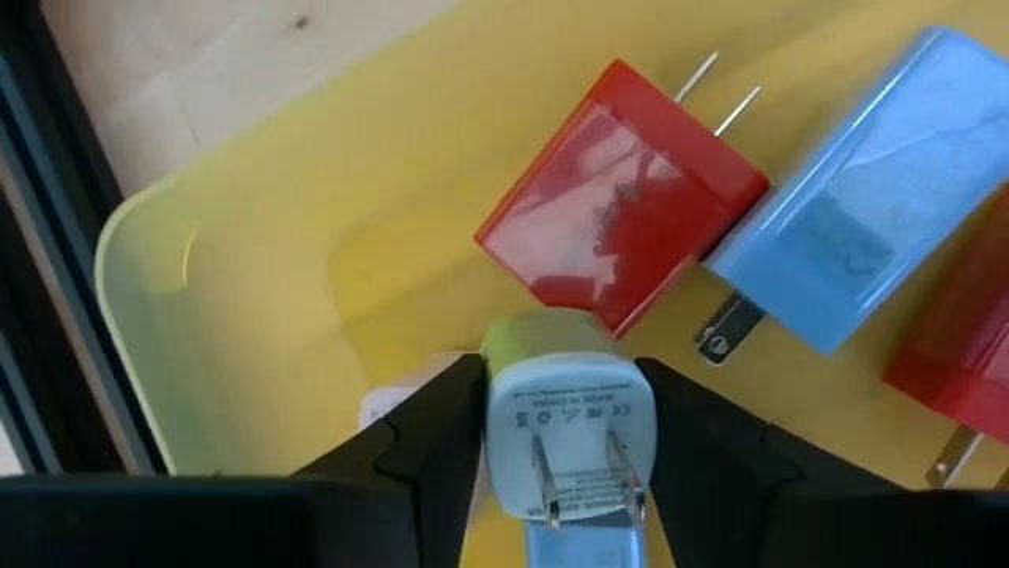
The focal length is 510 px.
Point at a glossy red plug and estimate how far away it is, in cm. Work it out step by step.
Pixel: (621, 193)
Edge pixels: (543, 301), (694, 119)
Size in pixels = √((694 − 543)² + (301 − 119)²) = 236 px
True size ≈ 5.4 cm
Distance from the camera = focal length × true size / size in pixels = 510 × 5.4 / 236 = 11.7 cm
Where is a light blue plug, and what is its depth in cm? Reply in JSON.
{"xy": [860, 199], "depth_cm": 9.0}
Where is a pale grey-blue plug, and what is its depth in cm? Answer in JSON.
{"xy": [563, 426], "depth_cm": 8.7}
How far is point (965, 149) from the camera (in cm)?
8.6
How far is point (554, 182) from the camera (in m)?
0.122
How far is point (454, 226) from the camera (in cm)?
16.0
